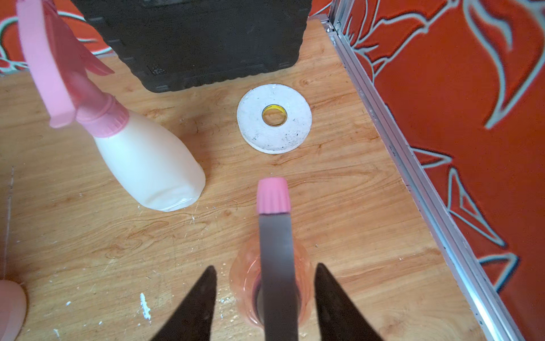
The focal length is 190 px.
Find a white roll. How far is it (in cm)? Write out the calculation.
Pixel: (273, 140)
Edges: (239, 127), (310, 110)
Size in pixels = √((310 - 239)² + (127 - 110)²) = 73 px
Actual size ≈ 12.0 cm
Distance from the camera = focal length · actual size / size in pixels = 190 · 12.0 / 73 = 31.2 cm
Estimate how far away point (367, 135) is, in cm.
31.1
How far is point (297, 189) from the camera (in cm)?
27.9
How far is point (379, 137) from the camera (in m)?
0.31
